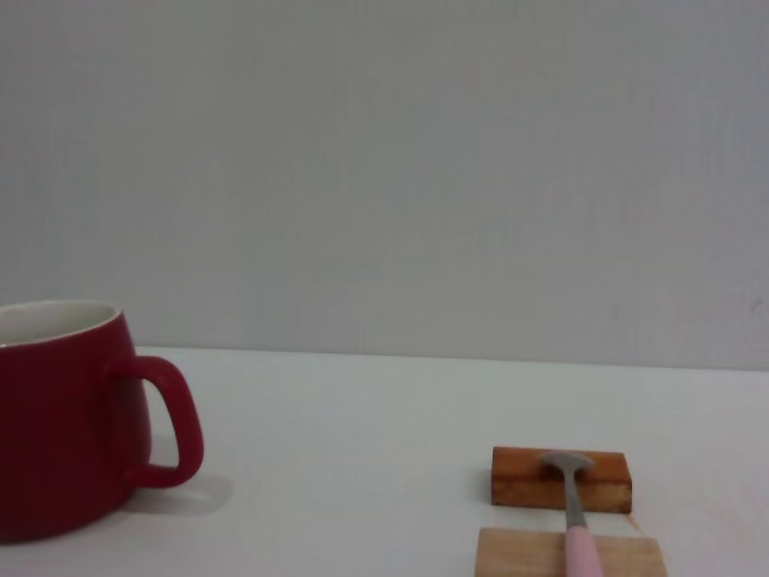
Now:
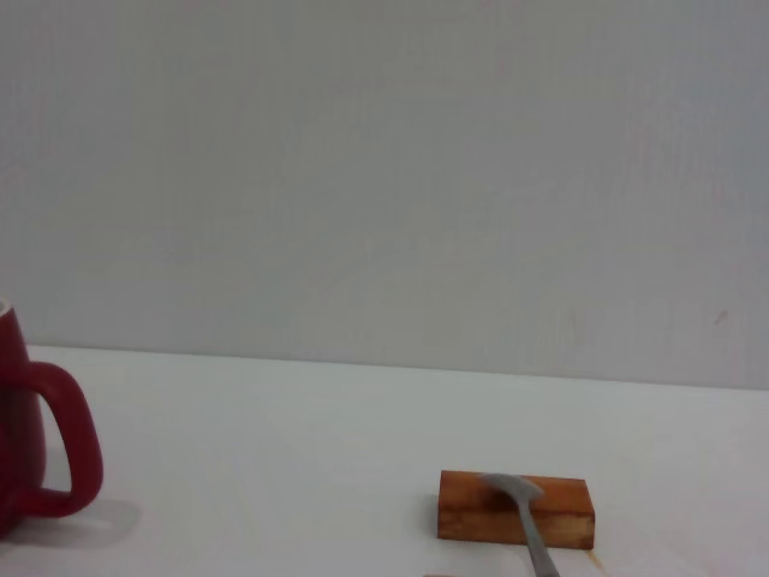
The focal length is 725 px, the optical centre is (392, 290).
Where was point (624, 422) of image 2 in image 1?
[663, 403]
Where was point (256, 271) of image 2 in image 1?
[318, 271]
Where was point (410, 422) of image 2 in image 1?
[463, 406]
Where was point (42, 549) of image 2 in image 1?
[153, 516]
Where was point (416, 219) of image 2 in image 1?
[463, 220]
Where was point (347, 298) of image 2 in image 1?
[401, 294]
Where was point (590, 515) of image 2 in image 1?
[627, 483]
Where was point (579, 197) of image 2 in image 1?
[616, 195]
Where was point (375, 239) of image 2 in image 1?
[426, 240]
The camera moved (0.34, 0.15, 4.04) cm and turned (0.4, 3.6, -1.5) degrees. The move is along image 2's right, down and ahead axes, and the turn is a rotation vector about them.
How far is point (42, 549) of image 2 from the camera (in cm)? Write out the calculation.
In image 1: (153, 516)
Lens distortion: small
Corrected for the turn = (153, 516) rotated by (-0.4, -3.6, 1.5) degrees = (95, 520)
Parallax in x = 95 - 42 = 53 px
Pixels from centre = 95 - 392 = -297 px
Depth = (focal length * move right - pixels from centre * move ahead) / parallax = (725 * 0.34 - (-297) * 4.04) / 53 = (246.5 - (-1199.88)) / 53 = 1446.38 / 53 = 27.3 cm
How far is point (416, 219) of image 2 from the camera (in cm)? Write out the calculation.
In image 1: (463, 220)
Lens distortion: small
Corrected for the turn = (463, 220) rotated by (-0.4, -3.6, 1.5) degrees = (419, 227)
Parallax in y = 227 - 219 = 8 px, too small to triangulate
Estimated depth: about 45.8 cm
